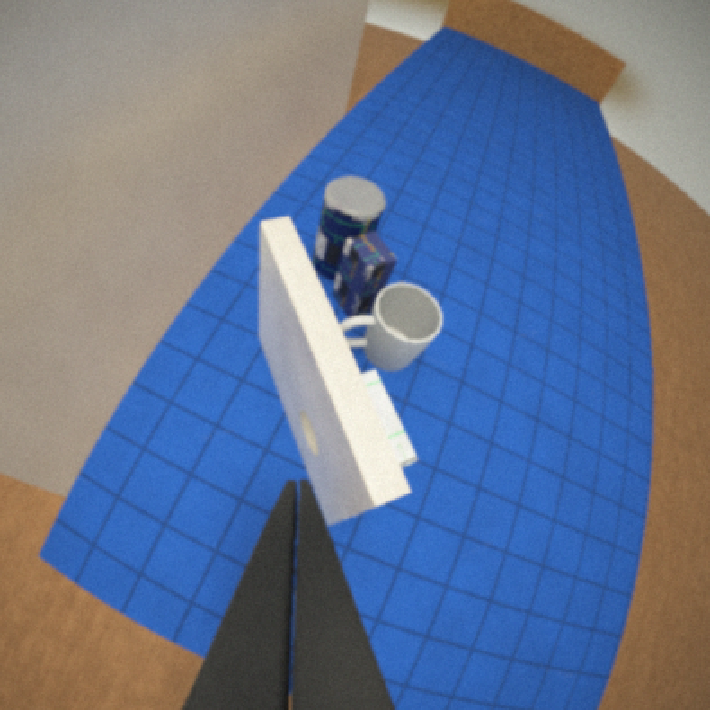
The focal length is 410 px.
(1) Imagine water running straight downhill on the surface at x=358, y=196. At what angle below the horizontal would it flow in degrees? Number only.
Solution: 0
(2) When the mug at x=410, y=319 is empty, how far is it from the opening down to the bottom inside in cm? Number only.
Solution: 7.7
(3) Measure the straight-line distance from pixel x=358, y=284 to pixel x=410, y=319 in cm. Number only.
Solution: 7.7
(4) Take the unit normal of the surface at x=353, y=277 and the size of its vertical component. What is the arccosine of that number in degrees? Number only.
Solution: 90
